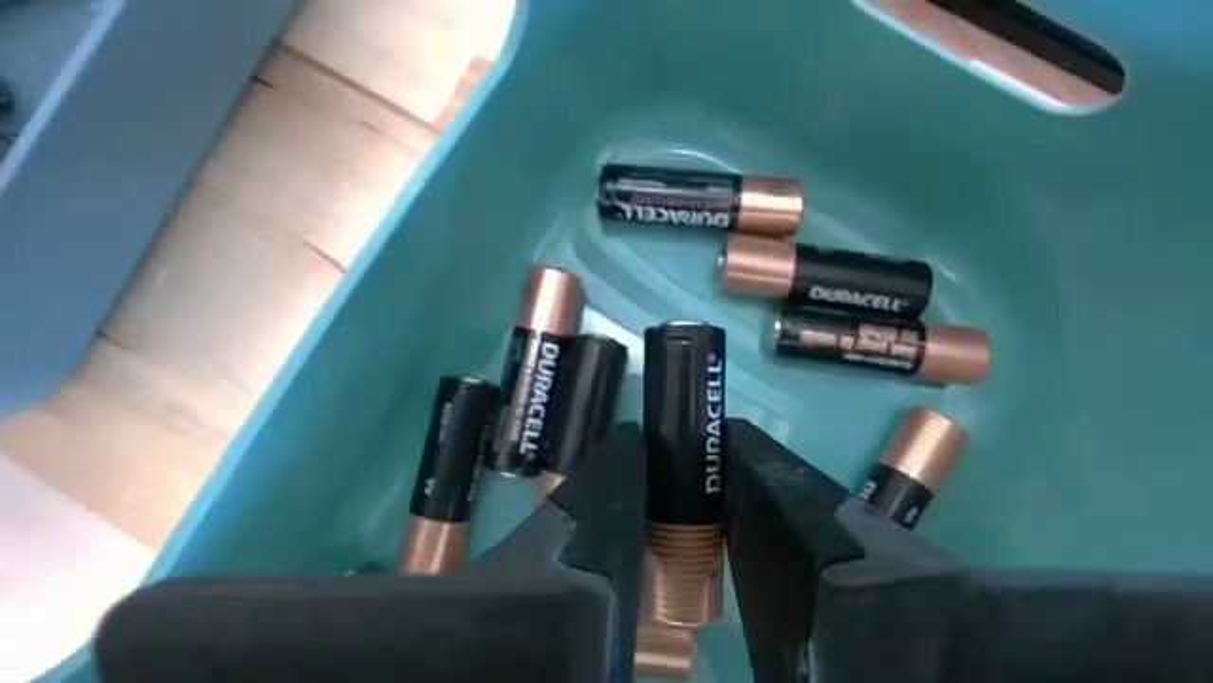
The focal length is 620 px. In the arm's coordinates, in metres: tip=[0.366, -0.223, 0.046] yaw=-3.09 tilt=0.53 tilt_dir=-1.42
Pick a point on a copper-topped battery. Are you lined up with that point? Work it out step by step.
Copper-topped battery: pixel (683, 456)
Going straight down, the gripper lands at: (673, 454)
Offset right in the image ~ 0.001 m
Offset up in the image ~ 0.000 m
Image right, in the arm's axes = (cos(yaw), sin(yaw)) = (cos(-3.09), sin(-3.09)) = (-0.999, -0.052)
Image up, in the arm's axes = (-sin(yaw), cos(yaw)) = (0.052, -0.999)
Move = offset right * image right + offset up * image up = 0.001 * (-0.999, -0.052) + 0.000 * (0.052, -0.999) = (-0.001, 0.000) m
Target = tip + move = (0.366, -0.223) + (-0.001, 0.000) = (0.365, -0.223) m
Length of the move = sqrt((-0.001)**2 + 0.000**2) = 0.001 m
Lined up (within 0.02 m)? 0.001 < 0.02, so yes
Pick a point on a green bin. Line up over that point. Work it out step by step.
Green bin: pixel (381, 342)
Going straight down, the gripper lands at: (673, 454)
Offset right in the image ~ -0.058 m
Offset up in the image ~ 0.022 m
Image right, in the arm's axes = (cos(yaw), sin(yaw)) = (cos(-3.09), sin(-3.09)) = (-0.999, -0.052)
Image up, in the arm's axes = (-sin(yaw), cos(yaw)) = (0.052, -0.999)
Move = offset right * image right + offset up * image up = -0.058 * (-0.999, -0.052) + 0.022 * (0.052, -0.999) = (0.059, -0.019) m
Target = tip + move = (0.366, -0.223) + (0.059, -0.019) = (0.425, -0.242) m
Length of the move = sqrt(0.059**2 + (-0.019)**2) = 0.062 m
Lined up to begin with (within 0.02 m)? 0.062 >= 0.02, so no
